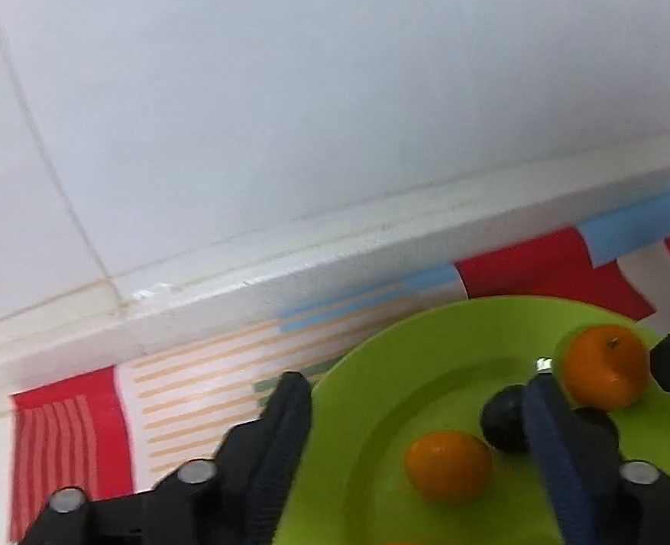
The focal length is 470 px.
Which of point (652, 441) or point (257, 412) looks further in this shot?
point (257, 412)

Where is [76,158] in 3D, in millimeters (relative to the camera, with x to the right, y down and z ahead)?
(-123, -51, 191)

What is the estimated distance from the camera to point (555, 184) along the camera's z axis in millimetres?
258

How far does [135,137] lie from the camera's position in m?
0.19

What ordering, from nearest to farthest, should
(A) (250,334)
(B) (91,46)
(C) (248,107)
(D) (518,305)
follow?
(B) (91,46) → (C) (248,107) → (D) (518,305) → (A) (250,334)

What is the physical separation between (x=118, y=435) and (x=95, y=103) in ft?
0.55

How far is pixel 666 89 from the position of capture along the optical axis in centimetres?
23.8

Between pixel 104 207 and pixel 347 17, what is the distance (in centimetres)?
14.4

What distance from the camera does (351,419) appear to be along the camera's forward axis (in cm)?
20.5

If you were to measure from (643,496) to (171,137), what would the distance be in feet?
0.70

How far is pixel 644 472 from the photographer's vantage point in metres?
0.07

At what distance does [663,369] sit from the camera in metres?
0.12

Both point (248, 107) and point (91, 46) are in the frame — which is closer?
point (91, 46)

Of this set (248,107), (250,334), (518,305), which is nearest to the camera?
(248,107)

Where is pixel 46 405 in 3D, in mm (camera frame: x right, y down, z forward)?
(-179, 79, 238)

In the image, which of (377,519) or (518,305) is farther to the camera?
(518,305)

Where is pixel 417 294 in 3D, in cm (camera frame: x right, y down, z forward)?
(4.5, 1.2, 25.5)

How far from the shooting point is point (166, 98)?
0.19m

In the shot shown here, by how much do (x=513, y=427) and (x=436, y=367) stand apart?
5.3 centimetres

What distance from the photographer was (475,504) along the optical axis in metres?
0.17

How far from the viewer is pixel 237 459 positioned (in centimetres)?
9.0

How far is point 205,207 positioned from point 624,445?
0.23m

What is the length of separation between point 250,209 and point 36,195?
0.11 meters
